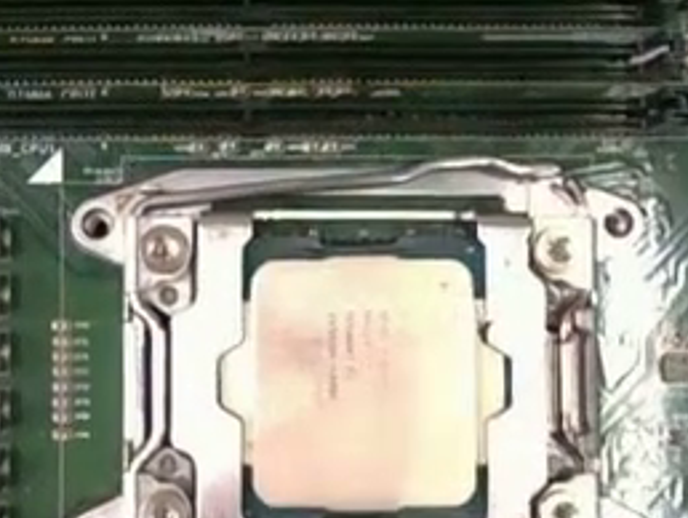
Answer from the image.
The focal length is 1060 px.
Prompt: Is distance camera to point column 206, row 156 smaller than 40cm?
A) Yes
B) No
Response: A)

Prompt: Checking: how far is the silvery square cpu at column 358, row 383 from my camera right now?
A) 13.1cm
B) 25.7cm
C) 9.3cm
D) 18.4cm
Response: D)

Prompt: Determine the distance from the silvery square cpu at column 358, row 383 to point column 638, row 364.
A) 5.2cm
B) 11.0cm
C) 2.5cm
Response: A)

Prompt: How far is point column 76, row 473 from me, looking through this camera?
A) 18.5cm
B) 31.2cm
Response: A)

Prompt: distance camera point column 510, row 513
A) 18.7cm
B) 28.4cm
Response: A)

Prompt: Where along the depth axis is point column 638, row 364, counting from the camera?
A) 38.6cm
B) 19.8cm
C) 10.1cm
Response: B)

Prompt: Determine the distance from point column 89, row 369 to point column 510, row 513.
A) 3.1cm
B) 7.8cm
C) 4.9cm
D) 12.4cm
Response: B)

